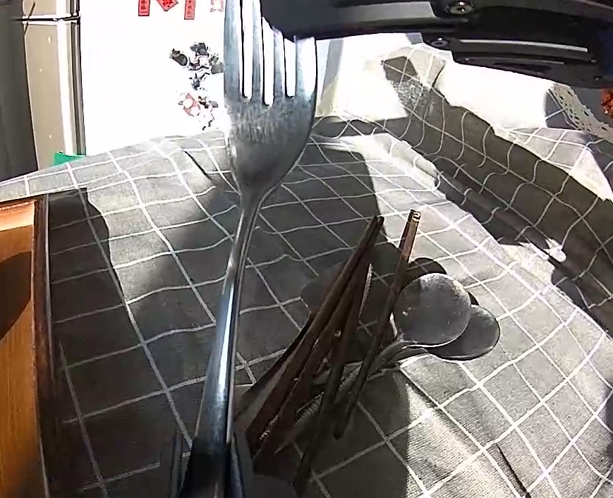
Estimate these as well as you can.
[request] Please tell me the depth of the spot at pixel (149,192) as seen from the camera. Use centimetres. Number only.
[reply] 31.4
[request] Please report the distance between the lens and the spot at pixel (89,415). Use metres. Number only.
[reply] 0.159
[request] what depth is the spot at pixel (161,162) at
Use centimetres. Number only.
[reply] 34.8
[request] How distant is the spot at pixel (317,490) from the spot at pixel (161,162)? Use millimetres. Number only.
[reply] 286
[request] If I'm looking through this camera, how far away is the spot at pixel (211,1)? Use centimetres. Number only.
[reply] 81.8
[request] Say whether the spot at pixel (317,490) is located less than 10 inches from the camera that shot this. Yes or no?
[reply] Yes
